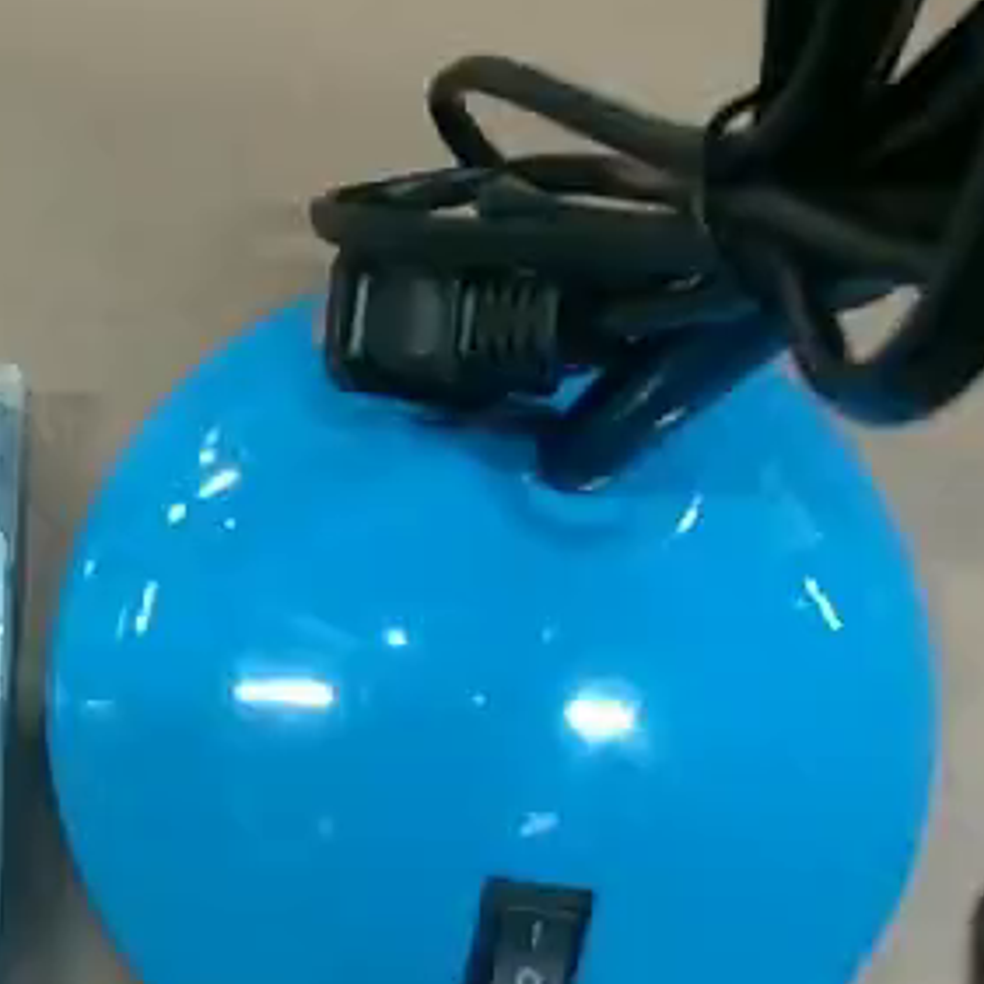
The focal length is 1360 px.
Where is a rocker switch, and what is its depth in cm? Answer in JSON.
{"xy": [534, 947], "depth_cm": 17.8}
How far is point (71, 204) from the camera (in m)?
0.210
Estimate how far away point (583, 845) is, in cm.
20.8
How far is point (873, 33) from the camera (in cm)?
9.7
